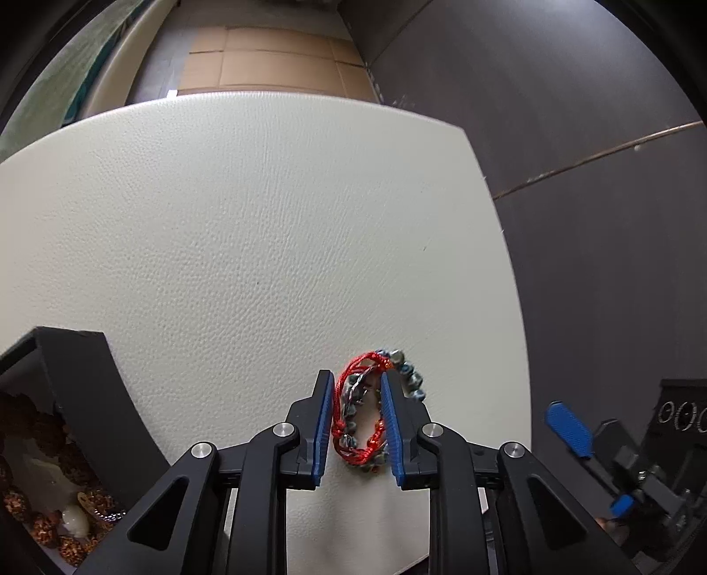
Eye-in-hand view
closer to camera (the spot at pixel <137, 235> vs the spot at pixel <499, 189>) - the spot at pixel <137, 235>
the spot at pixel <363, 413> depth from viewpoint - 14 cm
farther from camera (the spot at pixel <583, 260> vs the spot at pixel <363, 358>) - the spot at pixel <583, 260>
the spot at pixel <522, 305> observed depth - 53 cm
distance from camera to the spot at pixel <348, 531> - 12 cm
Euclidean the spot at pixel <137, 235>–the spot at pixel <348, 531> - 20 cm
